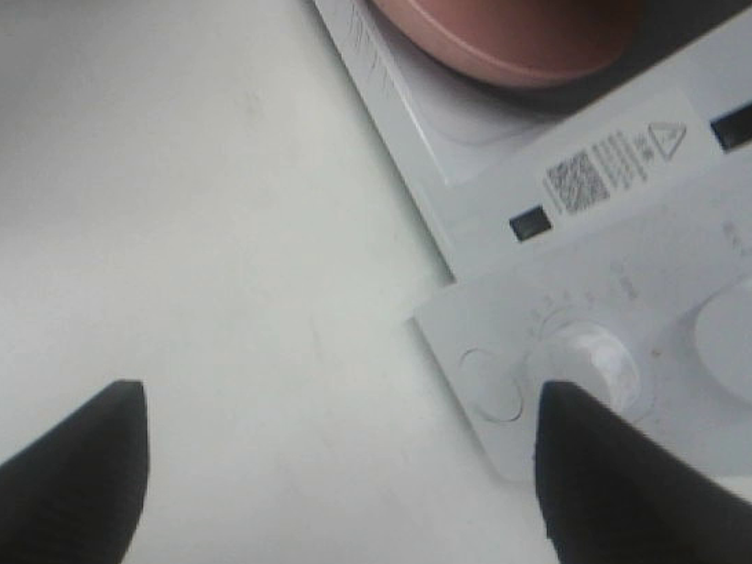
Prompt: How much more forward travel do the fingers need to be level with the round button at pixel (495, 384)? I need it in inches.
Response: 6.3 inches ahead.

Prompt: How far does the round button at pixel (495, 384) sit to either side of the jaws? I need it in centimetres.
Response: For the round button at pixel (495, 384): 6.9 centimetres to the right.

